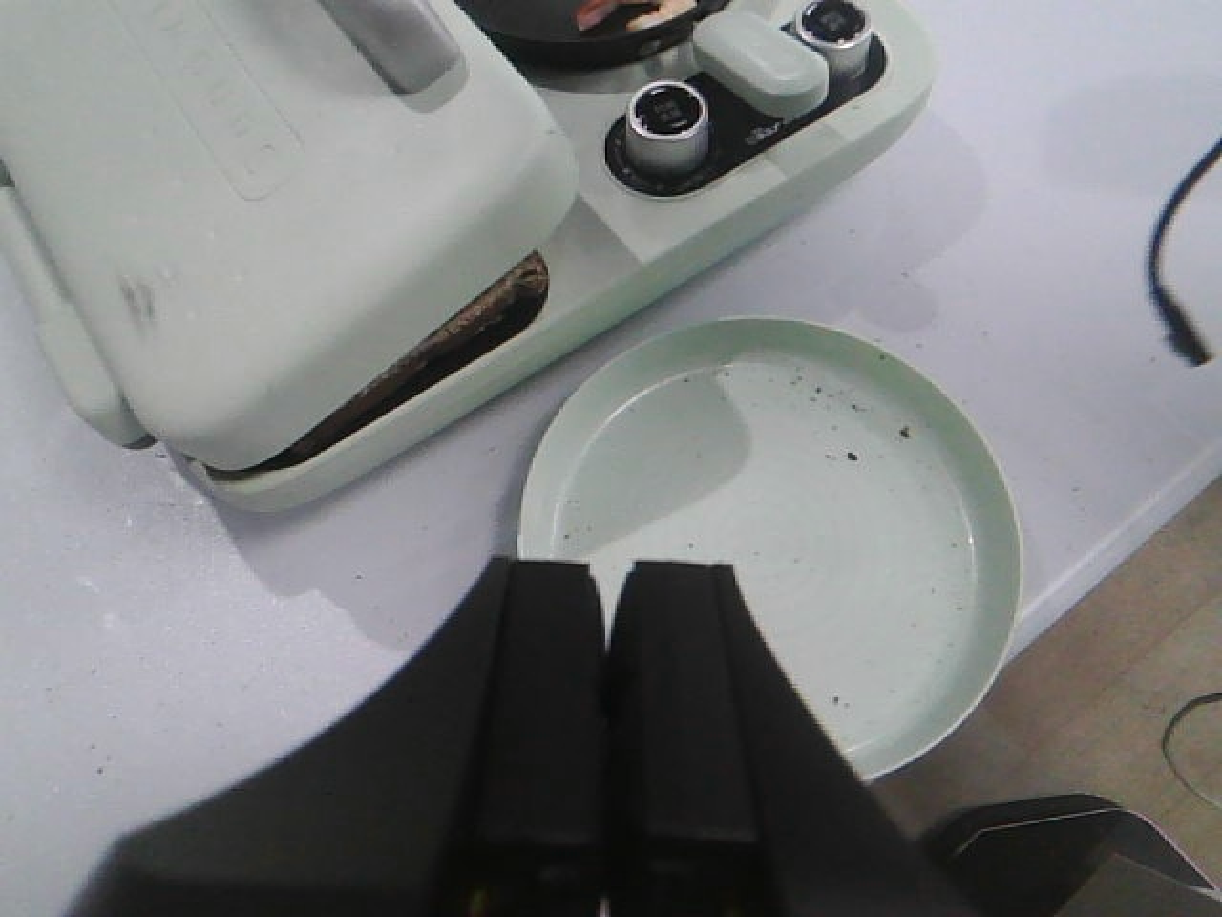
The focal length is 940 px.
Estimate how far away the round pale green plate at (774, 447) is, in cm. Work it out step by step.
Actual size ≈ 18.2 cm
Edges: (591, 380), (1004, 648)
Apparent size = √((1004 − 591)² + (648 − 380)²) = 492 px
Depth = focal length × actual size ÷ apparent size = 940 × 18.2 ÷ 492 = 34.8 cm
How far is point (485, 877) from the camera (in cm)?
6.8
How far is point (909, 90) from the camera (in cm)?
39.7
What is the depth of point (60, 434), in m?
0.406
